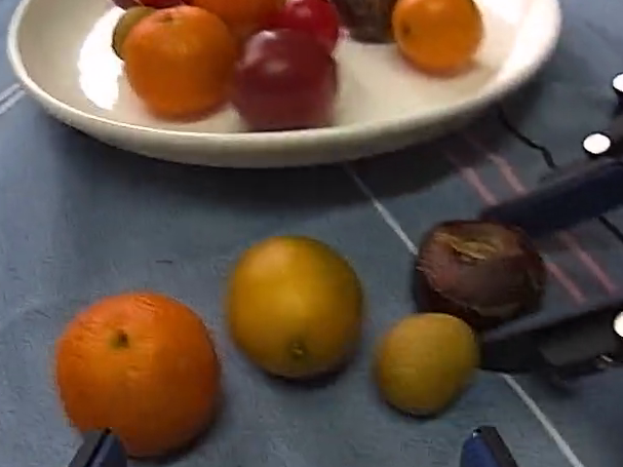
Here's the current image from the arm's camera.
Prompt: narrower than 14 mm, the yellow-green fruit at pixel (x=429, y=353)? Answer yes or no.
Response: no

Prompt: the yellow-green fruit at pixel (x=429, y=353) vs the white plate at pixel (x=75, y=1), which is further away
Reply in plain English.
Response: Between the yellow-green fruit at pixel (x=429, y=353) and the white plate at pixel (x=75, y=1), the object deeper in the scene is the white plate.

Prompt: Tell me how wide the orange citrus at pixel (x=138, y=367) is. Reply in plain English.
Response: The true width of the orange citrus at pixel (x=138, y=367) is 41 mm.

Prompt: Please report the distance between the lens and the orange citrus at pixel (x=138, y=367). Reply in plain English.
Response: The camera sees the orange citrus at pixel (x=138, y=367) at a depth of 148 mm.

